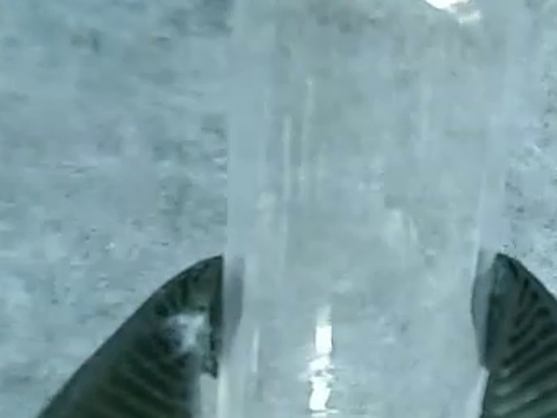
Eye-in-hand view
Prompt: How far back from the lens is the spot at pixel (105, 10)?
1) 28 millimetres 2) 89 millimetres 3) 159 millimetres 4) 49 millimetres
Response: 3)

Prompt: Say the depth of the spot at pixel (544, 182).
1) 170 millimetres 2) 243 millimetres 3) 346 millimetres 4) 493 millimetres
Response: 1)

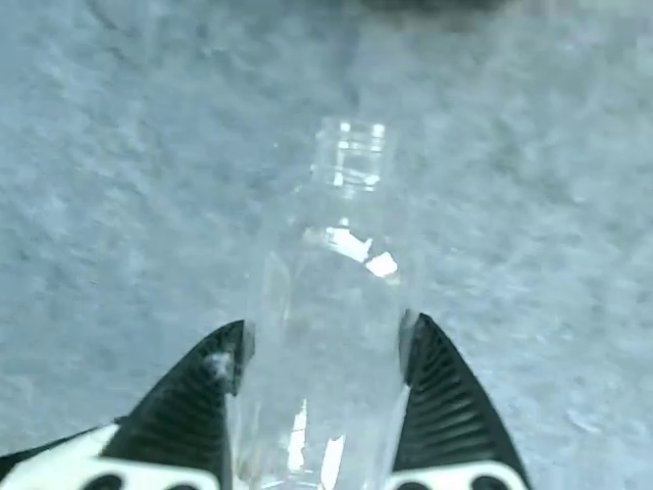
Prompt: How far back from the lens is the spot at pixel (540, 307)?
1) 105 millimetres 2) 186 millimetres
Response: 2)

Prompt: Say the depth of the spot at pixel (57, 225).
1) 166 millimetres 2) 99 millimetres 3) 278 millimetres
Response: 1)

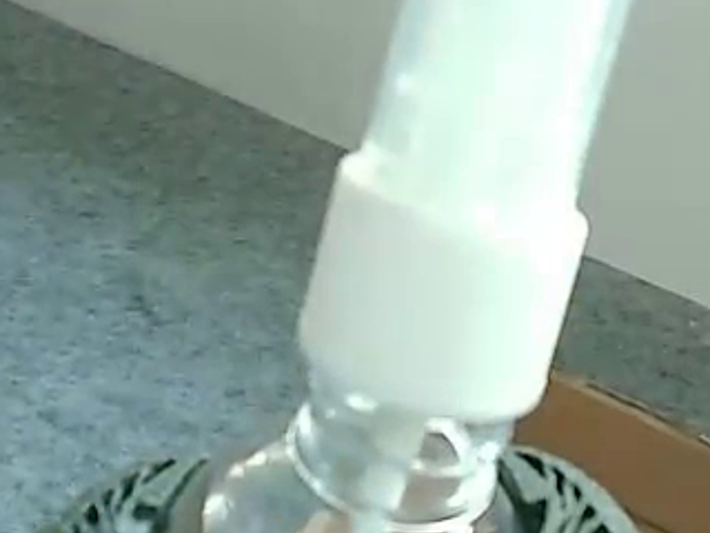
Prompt: How far back from the lens is the spot at pixel (254, 371)?
1) 541 millimetres 2) 383 millimetres 3) 192 millimetres 4) 271 millimetres
Response: 2)

Prompt: Say the depth of the spot at pixel (380, 147).
1) 83 millimetres 2) 54 millimetres
Response: 1)

